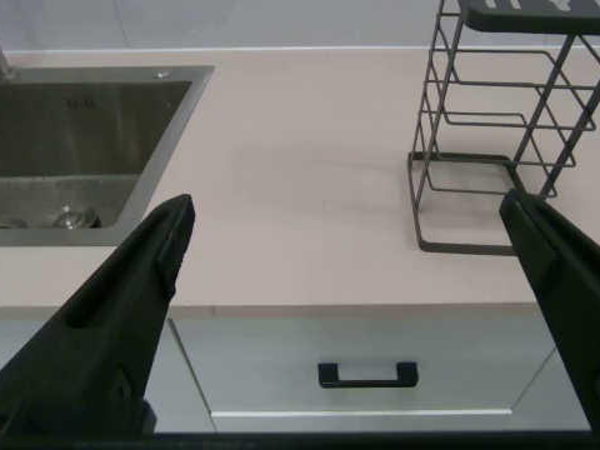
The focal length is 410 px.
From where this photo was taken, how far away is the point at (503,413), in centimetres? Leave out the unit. 47.5
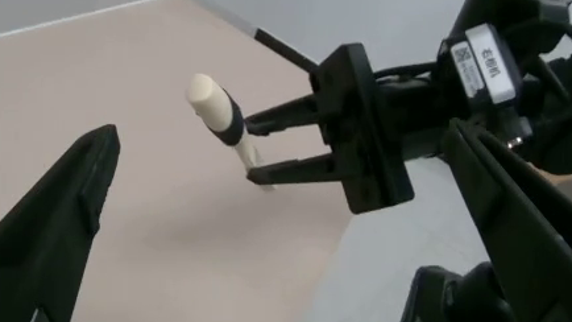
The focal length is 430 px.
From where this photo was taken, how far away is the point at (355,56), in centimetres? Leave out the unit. 29.3
